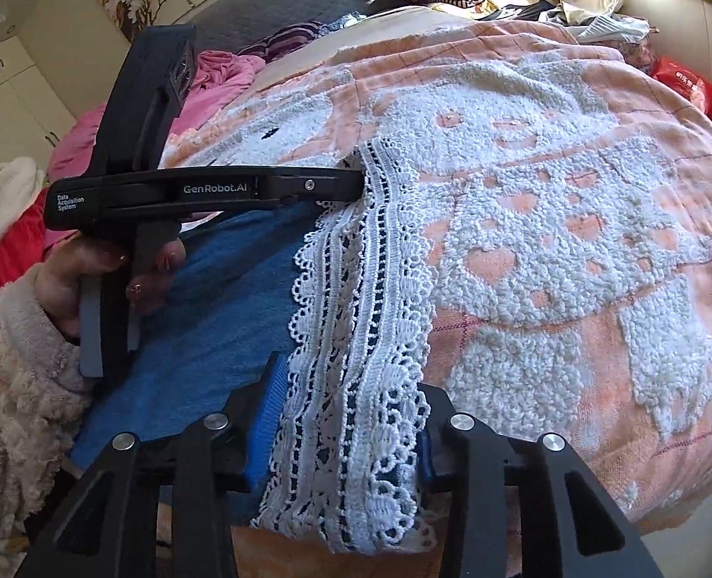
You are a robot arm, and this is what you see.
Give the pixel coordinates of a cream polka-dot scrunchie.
This image doesn't seem to have a cream polka-dot scrunchie in it.

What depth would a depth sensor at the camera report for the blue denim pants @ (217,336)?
Approximately 16.2 centimeters.

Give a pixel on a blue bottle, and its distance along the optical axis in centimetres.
I don't see a blue bottle.

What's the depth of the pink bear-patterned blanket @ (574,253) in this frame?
Approximately 11.4 centimeters.

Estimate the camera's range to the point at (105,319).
Somewhere near 15.2 centimeters.

